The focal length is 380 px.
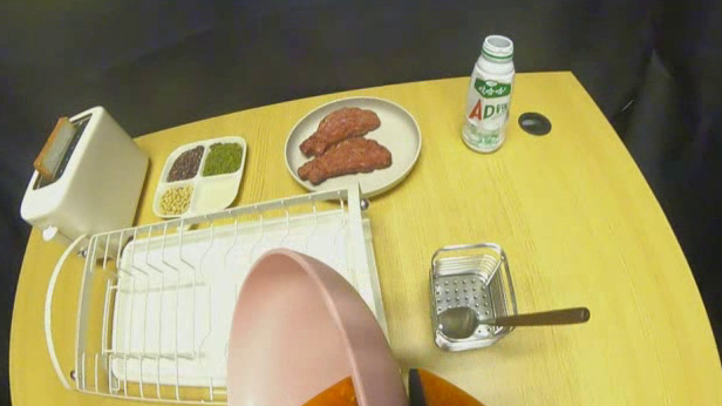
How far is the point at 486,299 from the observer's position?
0.371 m

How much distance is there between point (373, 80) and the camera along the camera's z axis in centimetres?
64.1

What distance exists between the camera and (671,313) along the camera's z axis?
0.326 metres

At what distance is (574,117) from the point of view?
531mm

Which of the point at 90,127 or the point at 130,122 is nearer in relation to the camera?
the point at 90,127

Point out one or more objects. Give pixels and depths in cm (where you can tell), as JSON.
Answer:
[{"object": "white wire dish rack", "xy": [161, 302]}, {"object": "small clear basket", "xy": [470, 292]}, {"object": "small bottle", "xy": [489, 94], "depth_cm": 41.3}, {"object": "spoon", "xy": [506, 320], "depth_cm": 28.8}, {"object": "pink plate", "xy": [302, 349], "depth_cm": 19.9}, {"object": "white toaster", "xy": [84, 173], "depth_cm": 42.7}]

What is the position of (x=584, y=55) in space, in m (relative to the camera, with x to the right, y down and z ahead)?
(0.412, -0.329, 0.588)

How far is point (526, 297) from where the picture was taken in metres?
0.378

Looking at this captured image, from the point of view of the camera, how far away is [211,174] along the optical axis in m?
0.545

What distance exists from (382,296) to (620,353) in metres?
0.280

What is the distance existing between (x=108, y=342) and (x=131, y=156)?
0.332m

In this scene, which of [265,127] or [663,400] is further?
[265,127]

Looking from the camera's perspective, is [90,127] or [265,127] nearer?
[90,127]

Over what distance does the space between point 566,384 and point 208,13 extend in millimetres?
729

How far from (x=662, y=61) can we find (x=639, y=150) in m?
0.268

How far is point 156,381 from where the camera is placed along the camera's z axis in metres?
0.373

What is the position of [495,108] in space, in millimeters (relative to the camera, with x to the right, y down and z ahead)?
(159, -133, 431)

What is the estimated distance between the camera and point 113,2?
425 millimetres
